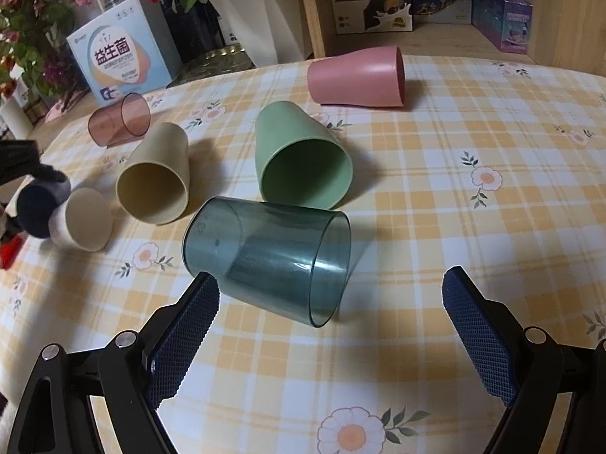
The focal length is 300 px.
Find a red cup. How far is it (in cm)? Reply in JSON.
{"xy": [367, 76], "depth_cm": 30.0}
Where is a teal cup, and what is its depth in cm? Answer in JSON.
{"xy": [279, 258], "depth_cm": 15.0}
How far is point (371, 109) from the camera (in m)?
0.341
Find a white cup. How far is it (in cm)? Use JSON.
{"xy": [80, 222], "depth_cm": 22.8}
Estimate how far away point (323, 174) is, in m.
0.259
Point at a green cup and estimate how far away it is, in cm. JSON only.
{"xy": [304, 167], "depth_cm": 27.4}
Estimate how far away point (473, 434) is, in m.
0.119
